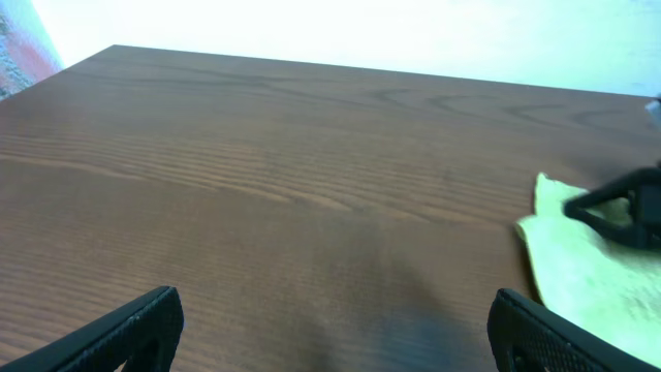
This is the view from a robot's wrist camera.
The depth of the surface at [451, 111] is 48 centimetres.
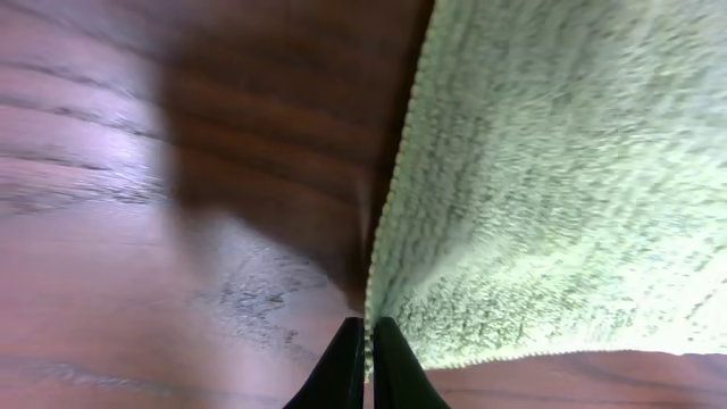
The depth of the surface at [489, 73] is 8 centimetres.
